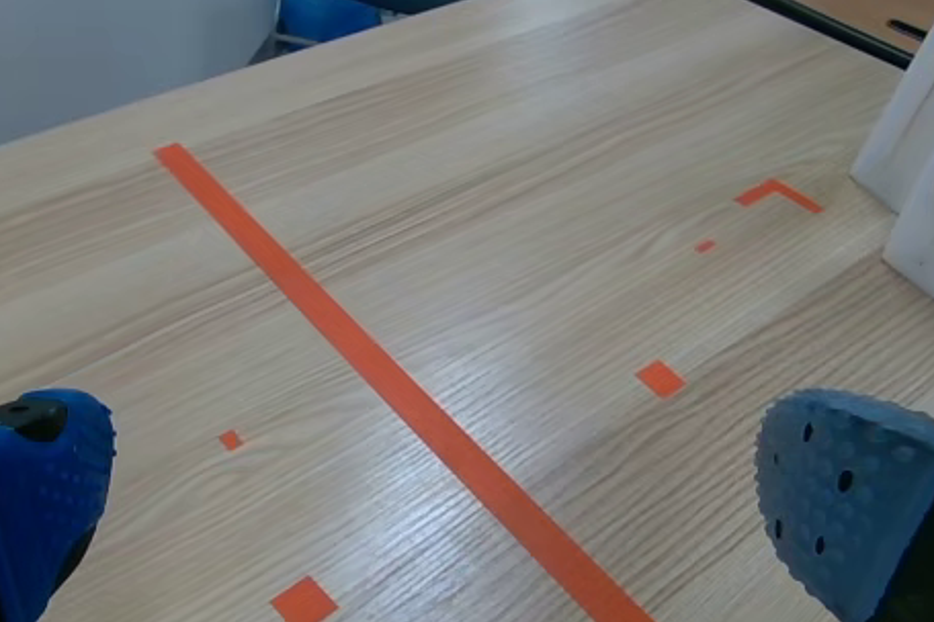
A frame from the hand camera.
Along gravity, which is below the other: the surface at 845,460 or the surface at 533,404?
the surface at 533,404
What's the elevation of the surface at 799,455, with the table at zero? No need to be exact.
approximately 23 centimetres
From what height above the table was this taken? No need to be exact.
approximately 31 centimetres
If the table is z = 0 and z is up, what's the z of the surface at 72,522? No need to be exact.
approximately 21 centimetres
